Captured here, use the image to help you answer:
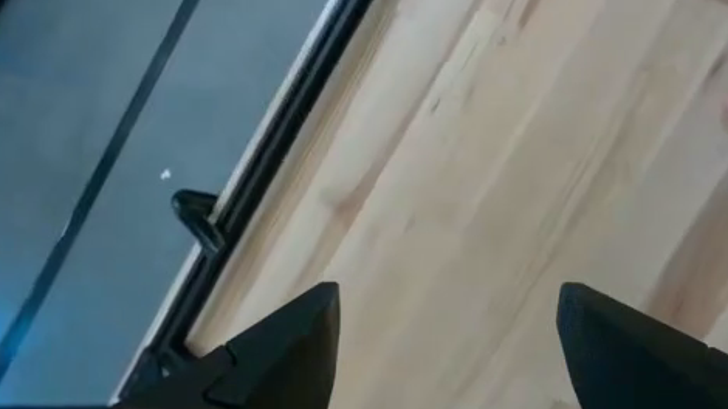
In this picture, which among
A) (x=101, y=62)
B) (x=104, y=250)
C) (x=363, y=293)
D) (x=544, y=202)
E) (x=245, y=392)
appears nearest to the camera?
(x=245, y=392)

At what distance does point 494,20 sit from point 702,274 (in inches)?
9.77

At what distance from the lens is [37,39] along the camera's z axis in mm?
2185

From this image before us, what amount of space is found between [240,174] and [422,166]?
0.177 m

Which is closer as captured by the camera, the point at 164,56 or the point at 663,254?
the point at 663,254

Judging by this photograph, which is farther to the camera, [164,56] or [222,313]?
[164,56]

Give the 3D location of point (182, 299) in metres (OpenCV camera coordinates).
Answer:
(-0.171, 0.091, 0.492)

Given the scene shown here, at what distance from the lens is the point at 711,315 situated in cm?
30.5

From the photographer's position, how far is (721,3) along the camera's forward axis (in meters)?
0.329

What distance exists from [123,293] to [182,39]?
2.926 feet

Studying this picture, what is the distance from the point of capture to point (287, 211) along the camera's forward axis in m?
0.470

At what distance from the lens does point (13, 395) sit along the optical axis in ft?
6.461

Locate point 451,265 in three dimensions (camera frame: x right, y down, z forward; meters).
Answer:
(0.070, 0.049, 0.392)

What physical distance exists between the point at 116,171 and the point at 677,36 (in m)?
1.879

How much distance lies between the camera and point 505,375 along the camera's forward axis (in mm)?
361

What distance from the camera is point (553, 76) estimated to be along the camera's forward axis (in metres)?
0.376

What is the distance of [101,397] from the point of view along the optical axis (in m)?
1.768

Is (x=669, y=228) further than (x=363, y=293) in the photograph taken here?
No

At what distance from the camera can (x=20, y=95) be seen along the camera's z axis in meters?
2.188

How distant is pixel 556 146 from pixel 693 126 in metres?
0.093

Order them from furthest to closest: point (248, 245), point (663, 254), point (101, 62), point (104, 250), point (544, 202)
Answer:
point (101, 62) → point (104, 250) → point (248, 245) → point (544, 202) → point (663, 254)

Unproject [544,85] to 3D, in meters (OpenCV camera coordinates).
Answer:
(0.140, -0.092, 0.379)

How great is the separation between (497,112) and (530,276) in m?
0.132
